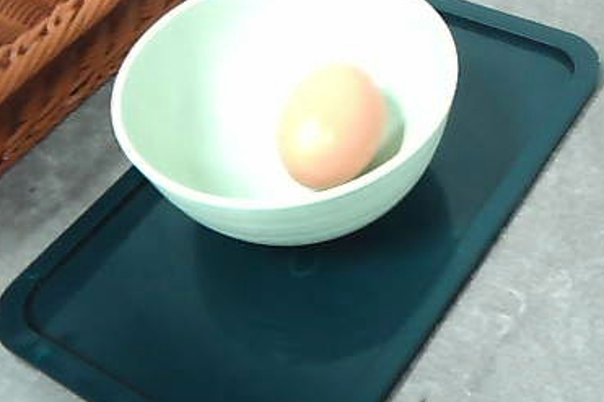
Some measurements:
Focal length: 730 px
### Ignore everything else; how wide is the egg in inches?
1.7in

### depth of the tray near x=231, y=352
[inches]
11.4in

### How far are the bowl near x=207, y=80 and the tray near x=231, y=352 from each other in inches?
4.8in

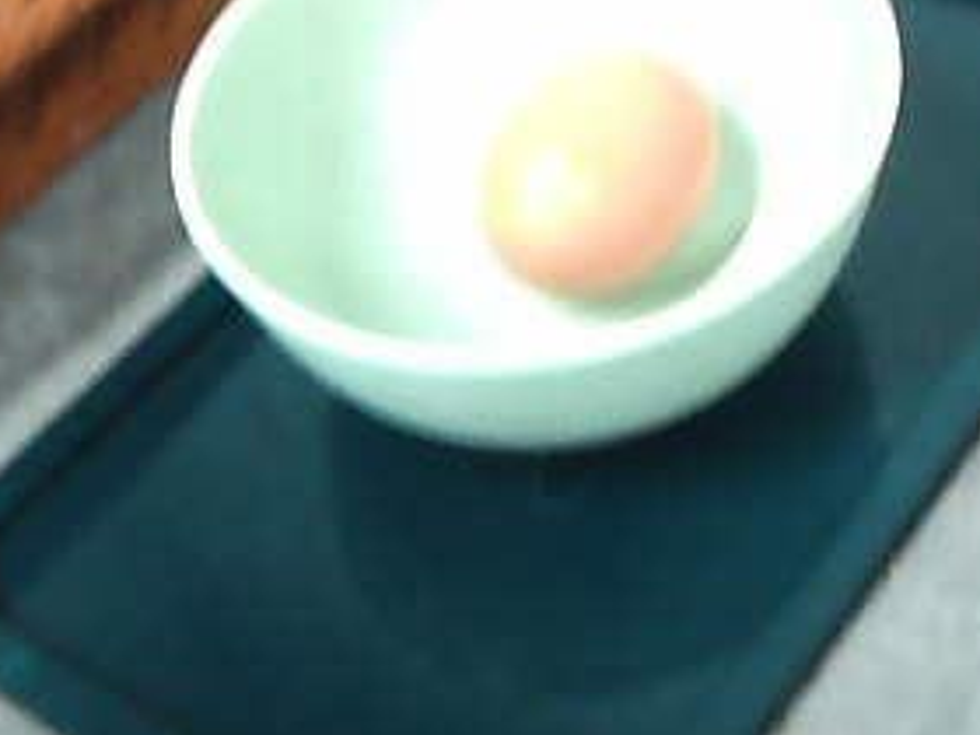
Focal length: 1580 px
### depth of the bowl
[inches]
12.9in

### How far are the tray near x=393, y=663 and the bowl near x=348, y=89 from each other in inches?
4.8in

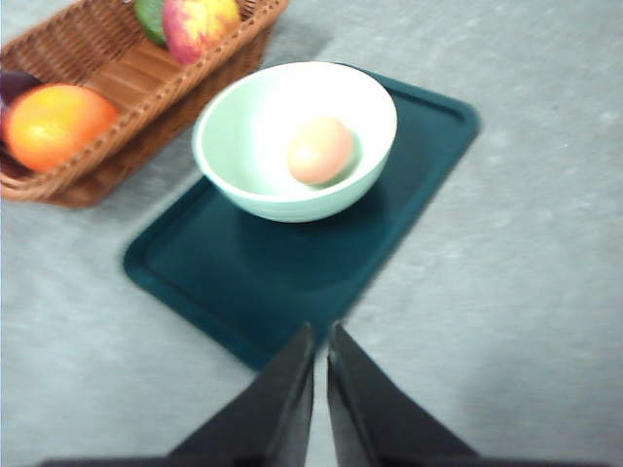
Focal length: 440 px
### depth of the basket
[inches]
17.2in

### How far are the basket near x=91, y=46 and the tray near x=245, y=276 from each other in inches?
12.1in

